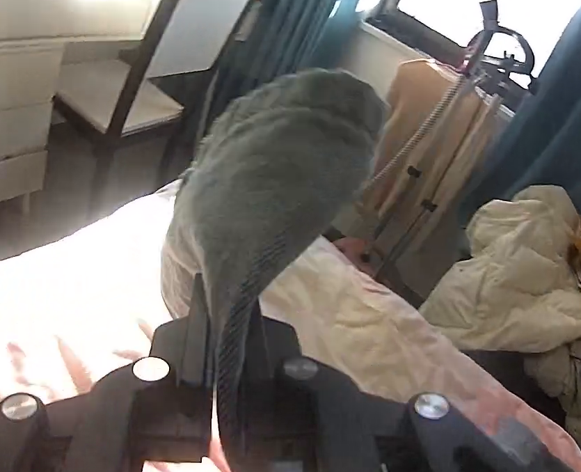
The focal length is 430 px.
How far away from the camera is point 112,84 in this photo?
1.174m

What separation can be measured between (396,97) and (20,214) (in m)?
1.280

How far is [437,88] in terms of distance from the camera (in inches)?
48.40

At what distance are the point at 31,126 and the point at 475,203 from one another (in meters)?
1.386

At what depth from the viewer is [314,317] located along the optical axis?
502 mm

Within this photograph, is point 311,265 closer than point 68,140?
Yes

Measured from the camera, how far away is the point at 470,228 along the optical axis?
113.0 centimetres

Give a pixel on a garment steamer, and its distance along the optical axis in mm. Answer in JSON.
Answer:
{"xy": [490, 76], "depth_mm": 1052}

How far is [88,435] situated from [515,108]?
148.6cm

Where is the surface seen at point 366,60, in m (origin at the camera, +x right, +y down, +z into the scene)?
(0.294, -0.625, 1.449)

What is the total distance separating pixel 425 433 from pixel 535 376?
1.097 meters

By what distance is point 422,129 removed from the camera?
115.3cm

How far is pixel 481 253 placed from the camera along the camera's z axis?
1046 mm

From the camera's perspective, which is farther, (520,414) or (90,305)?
(520,414)

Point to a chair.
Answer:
[149, 90]

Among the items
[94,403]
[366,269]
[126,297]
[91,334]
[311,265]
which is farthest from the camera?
[366,269]

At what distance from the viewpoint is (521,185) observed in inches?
49.76

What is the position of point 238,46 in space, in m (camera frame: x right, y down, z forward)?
(-0.191, -0.738, 1.550)

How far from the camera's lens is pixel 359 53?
1.457 meters
